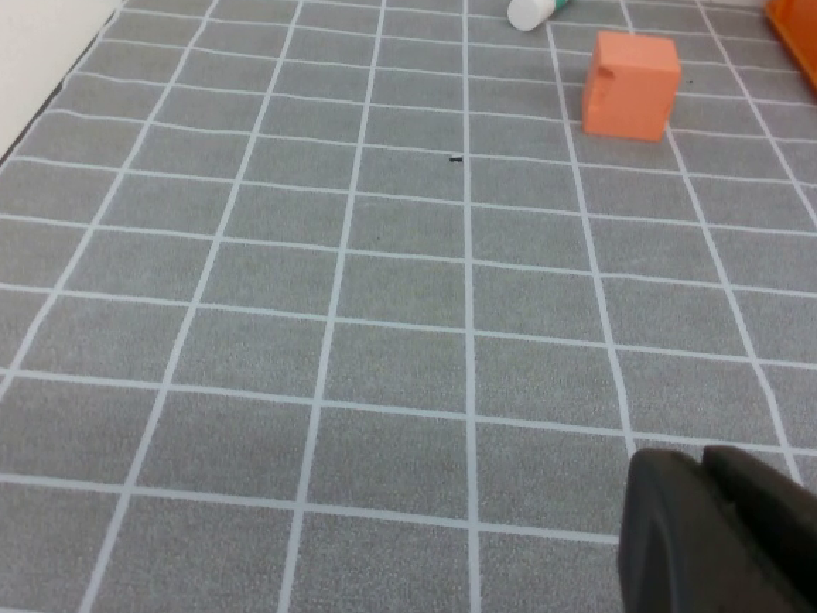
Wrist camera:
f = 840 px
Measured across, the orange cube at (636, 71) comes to four centimetres.
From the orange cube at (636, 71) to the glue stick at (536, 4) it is thirteen centimetres.
